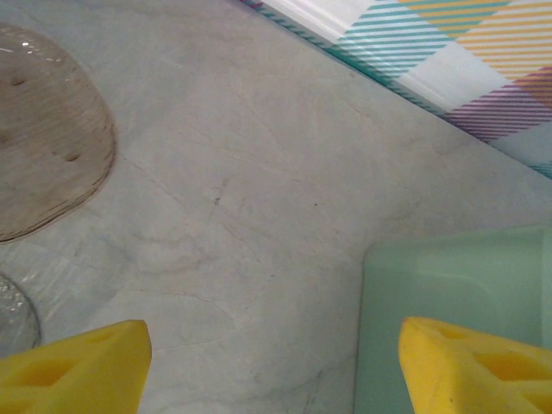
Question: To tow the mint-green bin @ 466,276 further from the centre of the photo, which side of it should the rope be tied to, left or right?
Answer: right

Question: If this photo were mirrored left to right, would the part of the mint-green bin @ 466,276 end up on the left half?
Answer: yes

